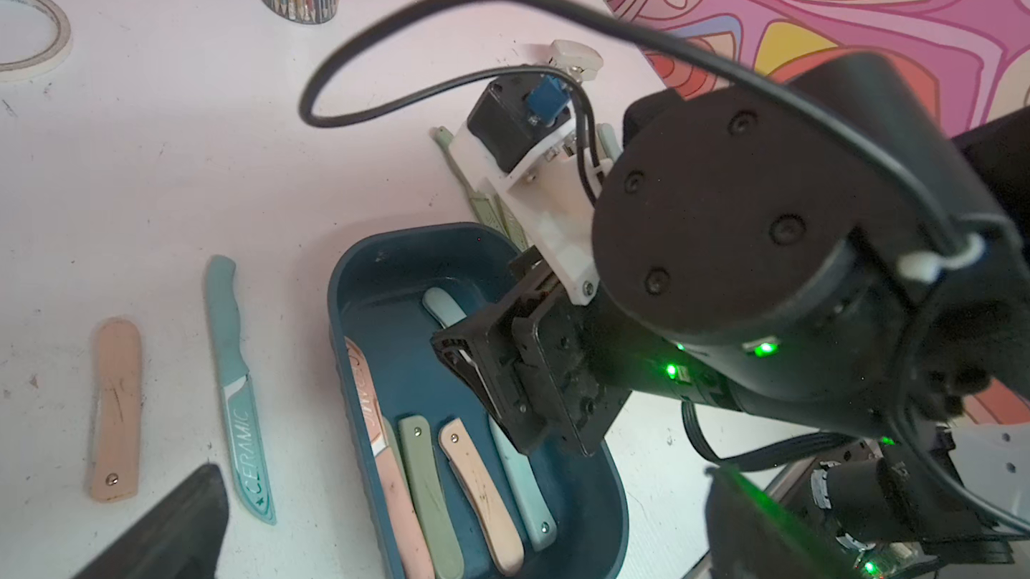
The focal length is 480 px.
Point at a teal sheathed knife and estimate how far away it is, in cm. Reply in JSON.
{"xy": [240, 393], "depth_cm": 31.3}
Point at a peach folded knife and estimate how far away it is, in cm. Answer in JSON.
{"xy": [115, 408], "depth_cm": 28.3}
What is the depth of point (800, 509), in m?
0.45
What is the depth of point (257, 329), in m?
0.34
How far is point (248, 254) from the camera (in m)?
0.36
